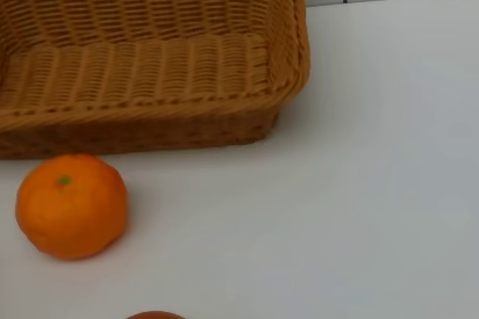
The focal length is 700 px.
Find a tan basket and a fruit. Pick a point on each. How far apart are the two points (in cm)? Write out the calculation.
Tan basket: pixel (178, 57), depth: about 58.4 cm
Fruit: pixel (72, 205), depth: about 43.7 cm
Offset in the image plane: about 13.1 cm
Depth offset = 58.4 - 43.7 = 14.7 cm
Distance = sqrt(offset in the image plane^2 + depth offset^2) = sqrt(13.1^2 + 14.7^2) = 19.7 cm
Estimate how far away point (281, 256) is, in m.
0.452
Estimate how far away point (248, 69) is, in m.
0.568
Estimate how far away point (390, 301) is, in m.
0.422
